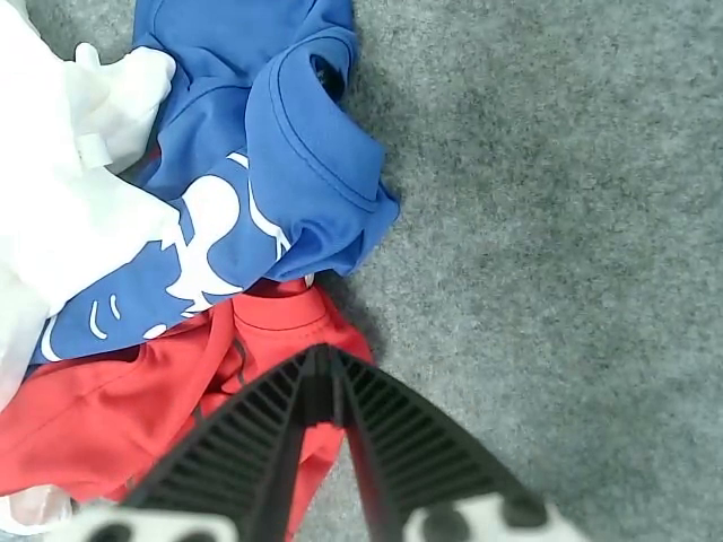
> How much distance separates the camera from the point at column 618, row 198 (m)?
0.252 m
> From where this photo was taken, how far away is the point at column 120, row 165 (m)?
0.247 m
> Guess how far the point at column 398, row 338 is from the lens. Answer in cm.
26.7 cm
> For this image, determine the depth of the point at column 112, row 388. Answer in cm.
23.0 cm
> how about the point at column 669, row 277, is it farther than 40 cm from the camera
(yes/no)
No
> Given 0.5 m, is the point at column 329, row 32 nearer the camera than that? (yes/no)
Yes
